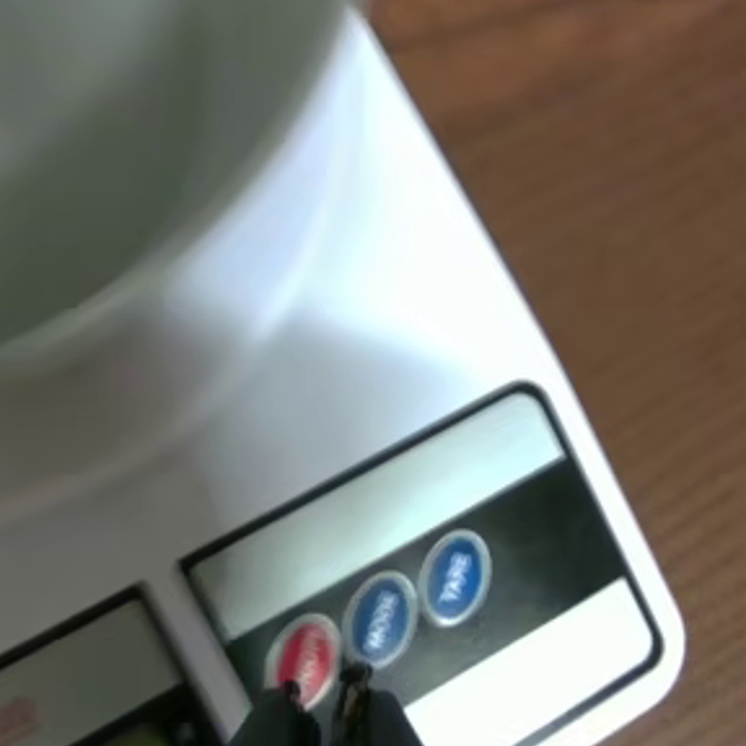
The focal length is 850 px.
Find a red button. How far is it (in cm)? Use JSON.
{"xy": [306, 661], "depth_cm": 13.5}
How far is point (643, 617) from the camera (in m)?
0.147
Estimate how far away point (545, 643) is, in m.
0.143
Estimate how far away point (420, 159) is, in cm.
14.7
